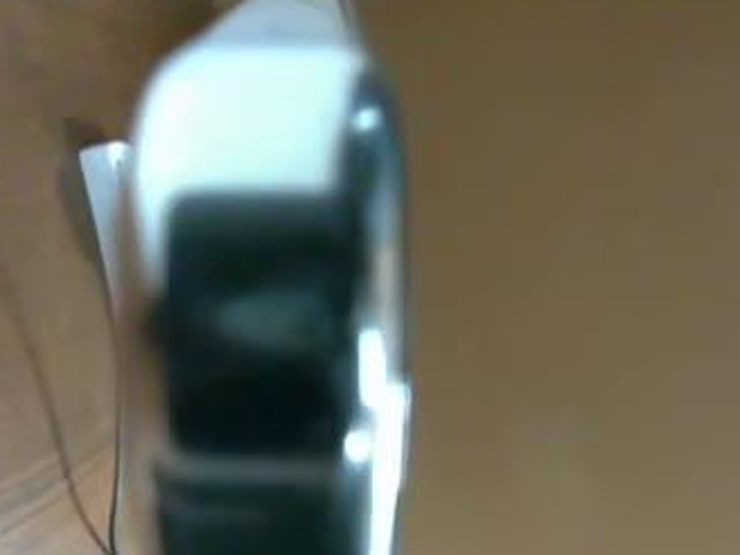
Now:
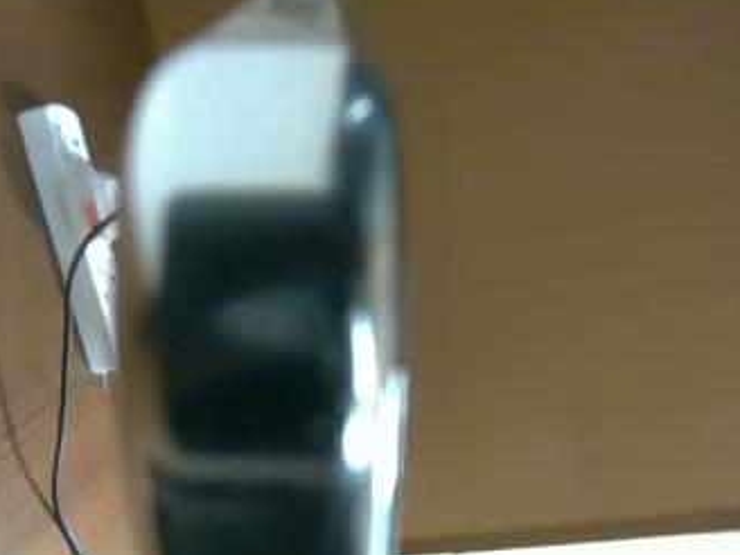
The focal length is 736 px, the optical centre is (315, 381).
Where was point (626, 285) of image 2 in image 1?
[716, 341]
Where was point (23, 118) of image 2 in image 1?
[85, 155]
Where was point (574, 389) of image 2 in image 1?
[654, 450]
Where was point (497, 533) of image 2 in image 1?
out of view
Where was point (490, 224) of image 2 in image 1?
[569, 271]
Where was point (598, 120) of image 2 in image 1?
[692, 165]
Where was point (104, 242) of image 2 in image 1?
hidden
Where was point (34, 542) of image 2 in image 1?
out of view
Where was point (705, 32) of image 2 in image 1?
out of view
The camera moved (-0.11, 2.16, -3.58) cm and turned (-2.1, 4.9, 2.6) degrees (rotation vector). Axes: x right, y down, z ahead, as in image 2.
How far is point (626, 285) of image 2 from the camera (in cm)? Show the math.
Match in image 1: (716, 341)
Lens distortion: small
Without the rotation = (716, 341) rotated by (2.1, -4.9, -2.6) degrees = (636, 300)
Disparity in y = 300 - 285 = 15 px
Pixels from centre = 300 - 381 = -81 px
Depth = (focal length * move down - pixels from centre * move ahead) / disparity = (736 * 2.16 - (-81) * (-3.58)) / 15 = (1589.76 - 289.98) / 15 = 1299.78 / 15 = 86.7 cm
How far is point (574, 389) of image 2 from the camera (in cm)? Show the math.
Match in image 1: (654, 450)
Lens distortion: small
Without the rotation = (654, 450) rotated by (2.1, -4.9, -2.6) degrees = (582, 407)
Disparity in y = 407 - 389 = 18 px
Pixels from centre = 407 - 381 = 26 px
Depth = (focal length * move down - pixels from centre * move ahead) / disparity = (736 * 2.16 - 26 * (-3.58)) / 18 = (1589.76 - (-93.08)) / 18 = 1682.84 / 18 = 93.5 cm
